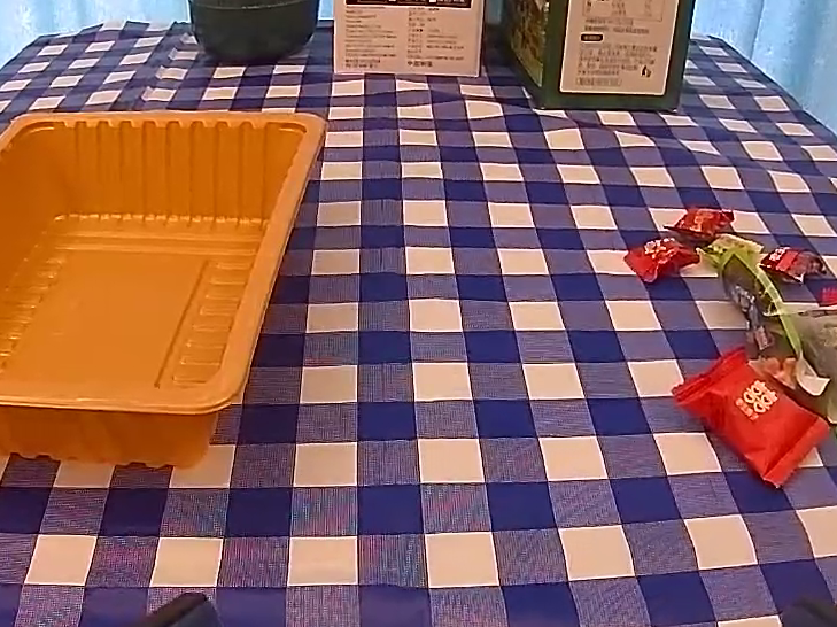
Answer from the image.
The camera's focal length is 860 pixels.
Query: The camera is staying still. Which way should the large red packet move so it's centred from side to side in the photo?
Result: Left.
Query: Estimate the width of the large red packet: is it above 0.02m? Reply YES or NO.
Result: YES.
